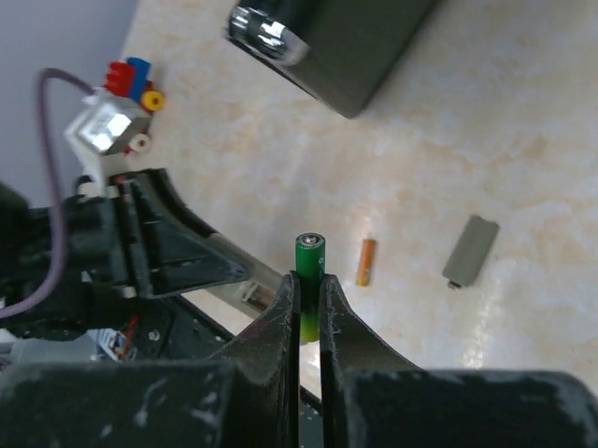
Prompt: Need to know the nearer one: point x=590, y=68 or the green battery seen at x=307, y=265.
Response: the green battery seen at x=307, y=265

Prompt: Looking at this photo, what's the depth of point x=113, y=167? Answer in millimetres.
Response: 320 millimetres

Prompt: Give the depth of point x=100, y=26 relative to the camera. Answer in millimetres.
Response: 722 millimetres

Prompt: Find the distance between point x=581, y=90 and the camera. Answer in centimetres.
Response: 29.0 centimetres

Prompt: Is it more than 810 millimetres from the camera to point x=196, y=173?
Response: no

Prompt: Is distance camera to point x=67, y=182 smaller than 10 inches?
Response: no

